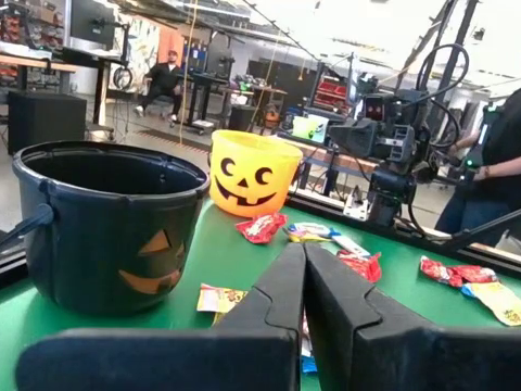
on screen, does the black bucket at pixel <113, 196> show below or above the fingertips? above
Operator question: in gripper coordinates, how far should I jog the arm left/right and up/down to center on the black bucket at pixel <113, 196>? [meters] left: 0.133 meters, down: 0.034 meters
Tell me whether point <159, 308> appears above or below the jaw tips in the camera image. below
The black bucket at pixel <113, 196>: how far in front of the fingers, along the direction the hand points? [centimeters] 15.4 centimeters
